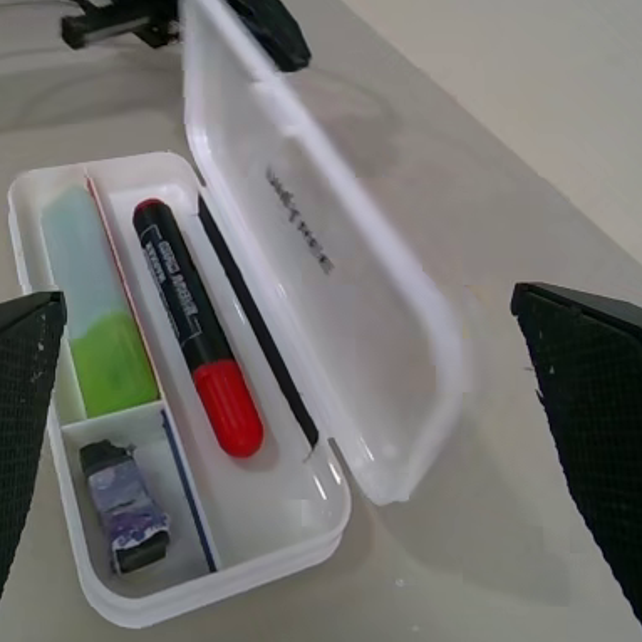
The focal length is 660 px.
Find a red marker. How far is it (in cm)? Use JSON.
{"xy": [212, 366], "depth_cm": 23.9}
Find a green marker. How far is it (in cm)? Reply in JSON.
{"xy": [116, 376], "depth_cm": 22.9}
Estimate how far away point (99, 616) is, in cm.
19.6
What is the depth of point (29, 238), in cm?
29.3
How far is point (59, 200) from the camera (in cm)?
30.5
